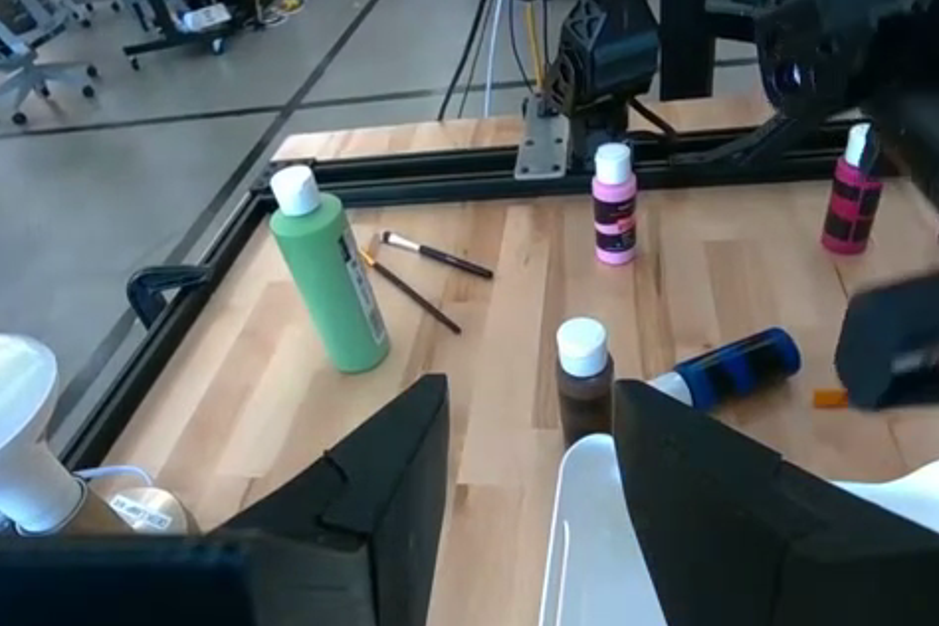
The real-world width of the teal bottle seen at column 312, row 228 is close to 2 inches.
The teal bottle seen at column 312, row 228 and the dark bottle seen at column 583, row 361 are 8 inches apart.
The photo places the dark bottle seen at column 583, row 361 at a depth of 14 inches.
